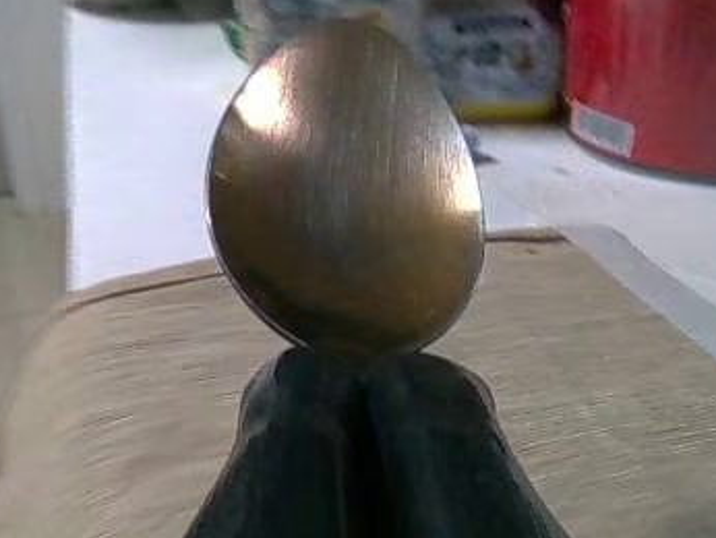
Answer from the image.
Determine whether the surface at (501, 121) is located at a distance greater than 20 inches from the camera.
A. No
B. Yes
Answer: A
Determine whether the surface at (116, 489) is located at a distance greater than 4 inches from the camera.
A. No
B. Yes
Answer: B
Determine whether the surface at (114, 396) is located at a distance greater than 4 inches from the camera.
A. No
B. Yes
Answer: B
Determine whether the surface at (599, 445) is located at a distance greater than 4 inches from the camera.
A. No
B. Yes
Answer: B
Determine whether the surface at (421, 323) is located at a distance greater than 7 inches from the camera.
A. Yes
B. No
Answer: B
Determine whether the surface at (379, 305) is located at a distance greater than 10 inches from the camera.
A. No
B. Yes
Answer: A
